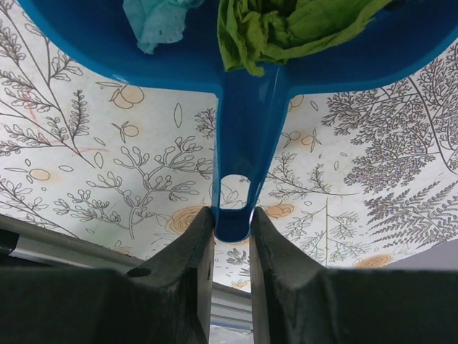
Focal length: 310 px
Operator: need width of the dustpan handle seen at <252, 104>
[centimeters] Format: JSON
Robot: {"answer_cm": 2.0}
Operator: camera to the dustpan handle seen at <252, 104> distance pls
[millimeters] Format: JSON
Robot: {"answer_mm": 98}
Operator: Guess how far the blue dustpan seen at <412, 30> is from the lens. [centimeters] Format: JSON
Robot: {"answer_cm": 8.8}
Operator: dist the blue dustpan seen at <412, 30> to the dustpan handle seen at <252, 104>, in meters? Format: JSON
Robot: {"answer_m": 0.050}
